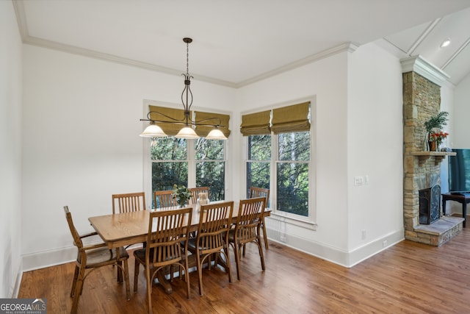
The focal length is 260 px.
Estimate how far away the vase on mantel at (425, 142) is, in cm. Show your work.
Endpoints: (426, 131), (425, 151)
Real size ≈ 35.3 cm
Apparent size = √((426 − 425)² + (151 − 131)²) = 20 px
Depth = focal length × real size / apparent size = 260 × 35.3 / 20 = 458.9 cm
